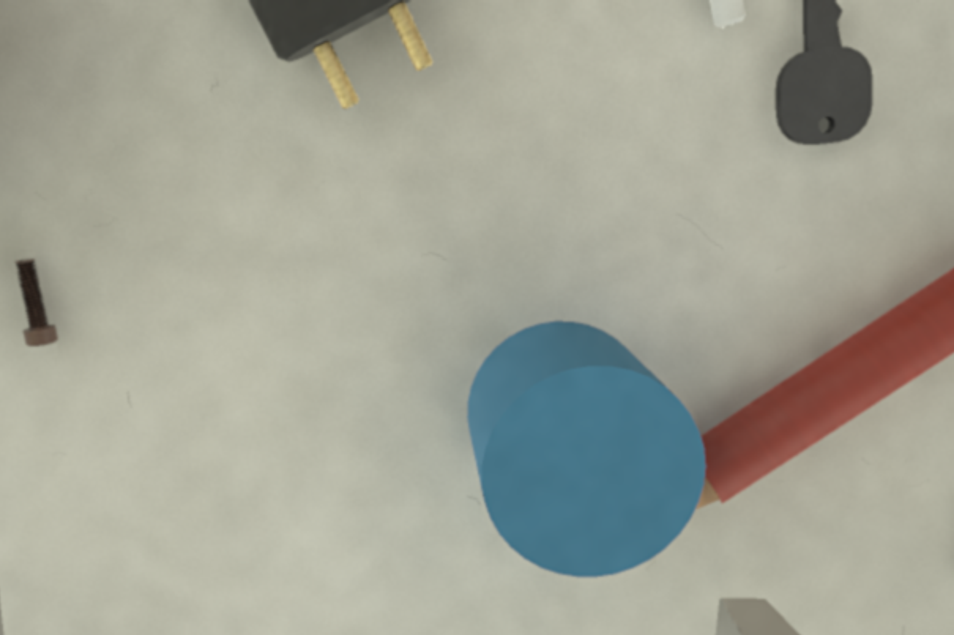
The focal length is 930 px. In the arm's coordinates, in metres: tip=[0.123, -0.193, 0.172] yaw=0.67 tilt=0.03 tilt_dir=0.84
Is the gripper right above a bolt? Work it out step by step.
Bolt: at (33, 306)
Where the gripper would land: (379, 413)
Error right in the image ≈ -0.085 m
Error up in the image ≈ 0.028 m
Image right, in the arm's axes = (cos(yaw), sin(yaw)) = (cos(0.67), sin(0.67)) = (0.784, 0.621)
Image up, in the arm's axes = (-sin(yaw), cos(yaw)) = (-0.621, 0.784)
Move = error right · image right + error up · image up = -0.085 · (0.784, 0.621) + 0.028 · (-0.621, 0.784) = (-0.084, -0.031) m
Goal = tip + move = (0.123, -0.193) + (-0.084, -0.031) = (0.039, -0.224) m
Distance to move = √((-0.084)² + (-0.031)²) = 0.090 m
Lined up (within 0.02 m)? 0.090 ≥ 0.02, so no
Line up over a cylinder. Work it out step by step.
Cylinder: at (582, 451)
Where the gripper would land: (379, 413)
Error right in the image ≈ 0.044 m
Error up in the image ≈ 0.006 m, after correcting for the viewing angle (in raw pixels, the point is below the landing spot)
Image right, in the arm's axes = (cos(yaw), sin(yaw)) = (cos(0.67), sin(0.67)) = (0.784, 0.621)
Image up, in the arm's axes = (-sin(yaw), cos(yaw)) = (-0.621, 0.784)
Move = error right · image right + error up · image up = 0.044 · (0.784, 0.621) + 0.006 · (-0.621, 0.784) = (0.031, 0.032) m
Goal = tip + move = (0.123, -0.193) + (0.031, 0.032) = (0.154, -0.161) m
Distance to move = √(0.031² + 0.032²) = 0.045 m
Lined up before the move (within 0.02 m)? 0.045 ≥ 0.02, so no
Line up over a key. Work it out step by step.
Key: at (823, 82)
Where the gripper would land: (379, 413)
Error right in the image ≈ 0.105 m
Error up in the image ≈ 0.085 m
Image right, in the arm's axes = (cos(yaw), sin(yaw)) = (cos(0.67), sin(0.67)) = (0.784, 0.621)
Image up, in the arm's axes = (-sin(yaw), cos(yaw)) = (-0.621, 0.784)
Move = error right · image right + error up · image up = 0.105 · (0.784, 0.621) + 0.085 · (-0.621, 0.784) = (0.030, 0.132) m
Goal = tip + move = (0.123, -0.193) + (0.030, 0.132) = (0.153, -0.061) m
Distance to move = √(0.030² + 0.132²) = 0.135 m
Lined up before the move (within 0.02 m)? 0.135 ≥ 0.02, so no
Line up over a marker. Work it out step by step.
Marker: at (888, 353)
Where the gripper would land: (379, 413)
Error right in the image ≈ 0.124 m
Error up in the image ≈ 0.022 m
Image right, in the arm's axes = (cos(yaw), sin(yaw)) = (cos(0.67), sin(0.67)) = (0.784, 0.621)
Image up, in the arm's axes = (-sin(yaw), cos(yaw)) = (-0.621, 0.784)
Move = error right · image right + error up · image up = 0.124 · (0.784, 0.621) + 0.022 · (-0.621, 0.784) = (0.084, 0.094) m
Goal = tip + move = (0.123, -0.193) + (0.084, 0.094) = (0.207, -0.099) m
Distance to move = √(0.084² + 0.094²) = 0.126 m
Lined up before the move (within 0.02 m)? 0.126 ≥ 0.02, so no
